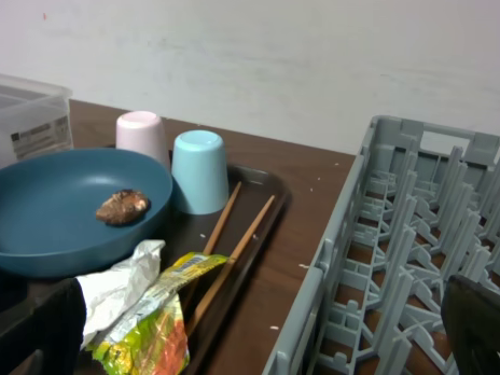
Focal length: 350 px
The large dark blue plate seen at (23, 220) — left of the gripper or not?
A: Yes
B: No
A: Yes
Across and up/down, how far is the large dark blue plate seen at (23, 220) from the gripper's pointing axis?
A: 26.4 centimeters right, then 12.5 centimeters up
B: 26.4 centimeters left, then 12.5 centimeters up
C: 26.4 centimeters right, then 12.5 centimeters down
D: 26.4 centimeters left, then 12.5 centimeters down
D: 26.4 centimeters left, then 12.5 centimeters down
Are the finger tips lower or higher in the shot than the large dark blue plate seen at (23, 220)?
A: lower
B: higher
A: lower
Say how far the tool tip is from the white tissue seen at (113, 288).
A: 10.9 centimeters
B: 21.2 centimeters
B: 21.2 centimeters
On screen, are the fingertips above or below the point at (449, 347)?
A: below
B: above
B: above
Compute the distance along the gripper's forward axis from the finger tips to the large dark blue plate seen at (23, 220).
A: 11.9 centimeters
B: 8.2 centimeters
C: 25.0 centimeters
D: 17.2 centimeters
C: 25.0 centimeters
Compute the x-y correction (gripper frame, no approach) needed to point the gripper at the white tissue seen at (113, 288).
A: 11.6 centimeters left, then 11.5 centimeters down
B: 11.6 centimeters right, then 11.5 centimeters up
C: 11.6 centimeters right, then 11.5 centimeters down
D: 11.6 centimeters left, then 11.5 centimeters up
A: 11.6 centimeters left, then 11.5 centimeters down
